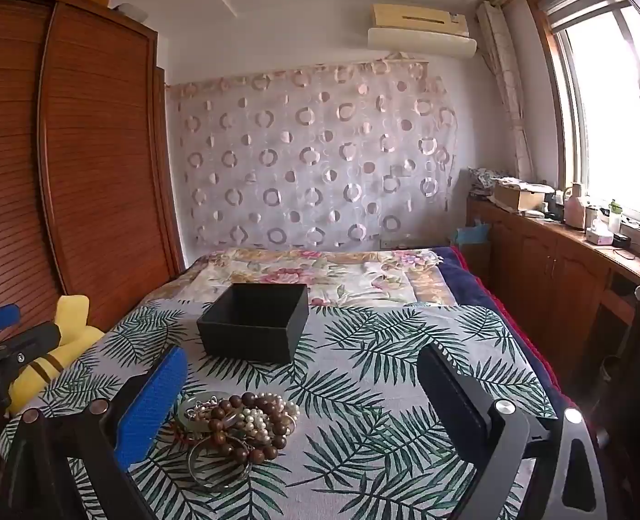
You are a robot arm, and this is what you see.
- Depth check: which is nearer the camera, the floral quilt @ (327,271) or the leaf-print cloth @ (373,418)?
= leaf-print cloth
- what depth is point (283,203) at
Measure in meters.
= 2.21
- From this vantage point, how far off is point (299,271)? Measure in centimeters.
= 139
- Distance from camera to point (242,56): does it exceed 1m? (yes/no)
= yes
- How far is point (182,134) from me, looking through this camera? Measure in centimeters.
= 204
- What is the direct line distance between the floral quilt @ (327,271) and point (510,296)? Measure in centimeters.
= 117
